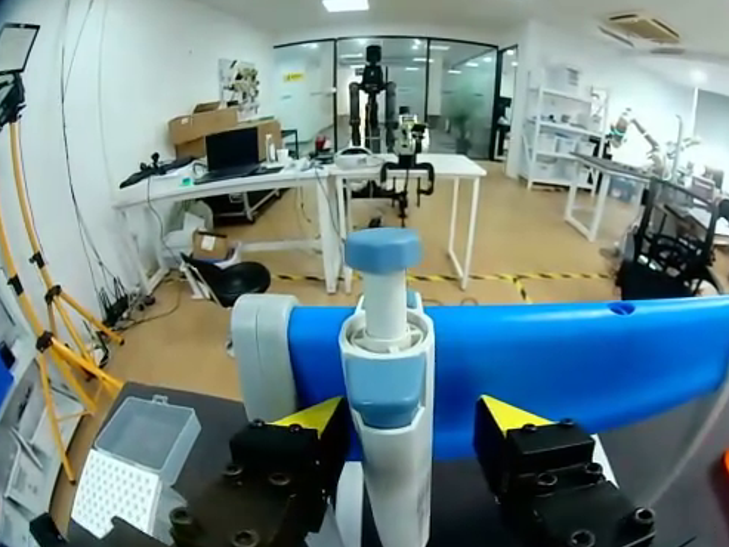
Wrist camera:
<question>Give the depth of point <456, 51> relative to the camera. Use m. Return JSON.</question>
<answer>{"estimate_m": 4.23}</answer>
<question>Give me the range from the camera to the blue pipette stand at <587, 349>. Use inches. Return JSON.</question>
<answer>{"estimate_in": 4}</answer>
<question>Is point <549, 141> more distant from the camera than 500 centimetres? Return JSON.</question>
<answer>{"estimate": false}</answer>
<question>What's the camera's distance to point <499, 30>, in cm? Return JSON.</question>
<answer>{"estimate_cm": 366}</answer>
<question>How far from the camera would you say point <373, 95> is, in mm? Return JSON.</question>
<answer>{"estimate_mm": 2523}</answer>
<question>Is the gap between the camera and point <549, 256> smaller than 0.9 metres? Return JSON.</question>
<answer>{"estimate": false}</answer>
